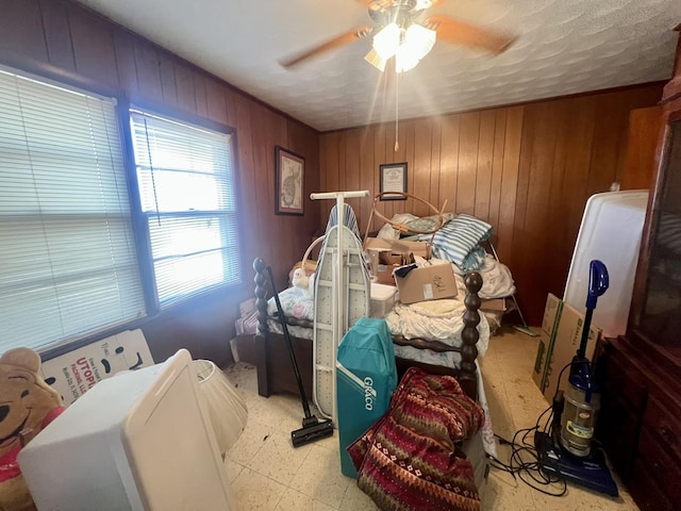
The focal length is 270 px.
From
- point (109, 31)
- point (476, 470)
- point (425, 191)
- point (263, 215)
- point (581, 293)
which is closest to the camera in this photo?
point (476, 470)

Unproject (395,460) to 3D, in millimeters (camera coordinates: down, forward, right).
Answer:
(778, 1041, 208)

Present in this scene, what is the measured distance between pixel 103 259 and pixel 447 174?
3125 mm

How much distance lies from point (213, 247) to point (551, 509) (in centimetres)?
254

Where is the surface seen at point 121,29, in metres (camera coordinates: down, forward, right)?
(-1.27, 1.54, -1.23)

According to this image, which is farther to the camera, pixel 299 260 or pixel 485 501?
pixel 299 260

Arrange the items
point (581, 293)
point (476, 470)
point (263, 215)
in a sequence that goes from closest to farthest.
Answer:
point (476, 470) → point (581, 293) → point (263, 215)

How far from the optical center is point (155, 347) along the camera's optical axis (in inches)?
71.2

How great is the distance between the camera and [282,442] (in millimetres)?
1595

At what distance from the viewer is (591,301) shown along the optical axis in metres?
1.37

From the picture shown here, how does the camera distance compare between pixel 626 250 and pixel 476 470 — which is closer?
pixel 476 470

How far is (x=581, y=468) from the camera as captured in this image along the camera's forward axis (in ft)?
4.36

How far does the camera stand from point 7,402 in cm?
88

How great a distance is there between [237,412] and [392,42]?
1.77 meters

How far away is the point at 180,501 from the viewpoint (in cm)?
78

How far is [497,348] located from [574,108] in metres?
2.37

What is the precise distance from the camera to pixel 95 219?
1.52m

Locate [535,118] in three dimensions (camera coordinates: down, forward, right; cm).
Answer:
(-135, 270, 192)

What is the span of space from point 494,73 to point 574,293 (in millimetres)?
1746

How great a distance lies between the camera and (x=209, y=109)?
2107 mm

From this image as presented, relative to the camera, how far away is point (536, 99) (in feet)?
8.70

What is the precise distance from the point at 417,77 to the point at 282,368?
2439 mm

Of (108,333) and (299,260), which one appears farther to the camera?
(299,260)
